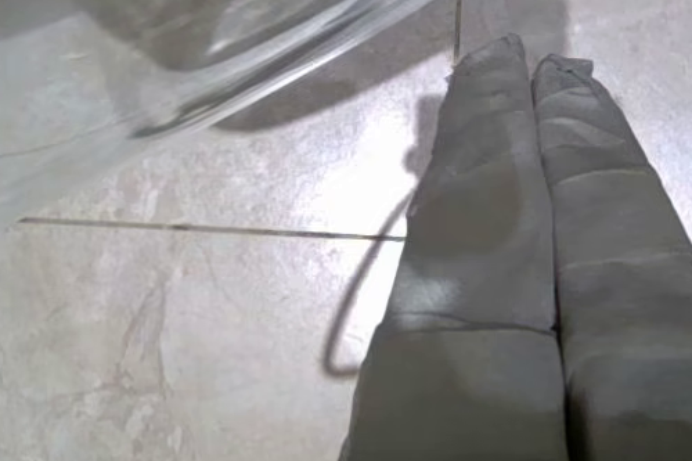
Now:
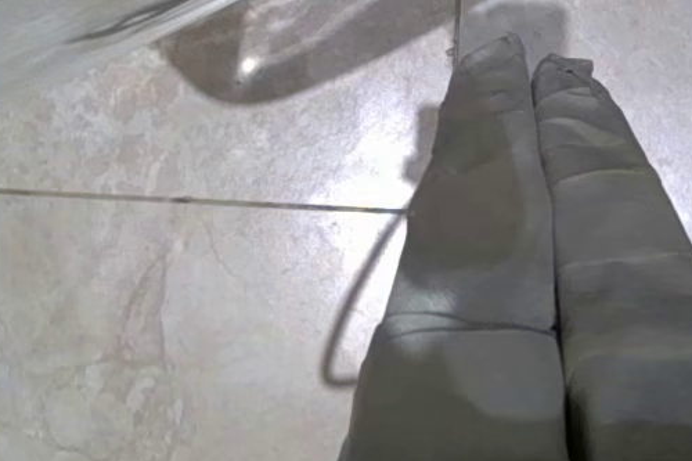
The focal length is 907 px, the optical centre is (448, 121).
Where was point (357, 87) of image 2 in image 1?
[357, 114]
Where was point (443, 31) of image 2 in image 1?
[443, 57]
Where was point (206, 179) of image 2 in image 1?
[205, 206]
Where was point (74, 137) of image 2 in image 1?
[73, 165]
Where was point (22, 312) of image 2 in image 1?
[21, 339]
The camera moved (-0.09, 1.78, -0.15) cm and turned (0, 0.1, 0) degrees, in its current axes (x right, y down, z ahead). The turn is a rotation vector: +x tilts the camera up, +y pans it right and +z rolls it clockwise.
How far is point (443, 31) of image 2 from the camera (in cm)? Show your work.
Same point in image 1: (443, 57)
Lens distortion: small
With the camera's turn undone = (443, 57) rotated by (0, -0.1, 0) degrees = (441, 57)
Disparity in y = 57 - 31 = 26 px
Pixels from centre = 57 - 121 = -64 px
Depth = (focal length * move down - pixels from centre * move ahead) / disparity = (907 * 1.78 - (-64) * (-0.15)) / 26 = (1614.46 - 9.6) / 26 = 1604.86 / 26 = 61.7 cm
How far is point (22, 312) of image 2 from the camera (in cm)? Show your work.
Same point in image 1: (21, 339)
Lens distortion: small
With the camera's turn undone = (21, 339) rotated by (0, -0.1, 0) degrees = (19, 339)
Disparity in y = 339 - 312 = 27 px
Pixels from centre = 339 - 121 = 218 px
Depth = (focal length * move down - pixels from centre * move ahead) / disparity = (907 * 1.78 - 218 * (-0.15)) / 27 = (1614.46 - (-32.7)) / 27 = 1647.16 / 27 = 61.0 cm
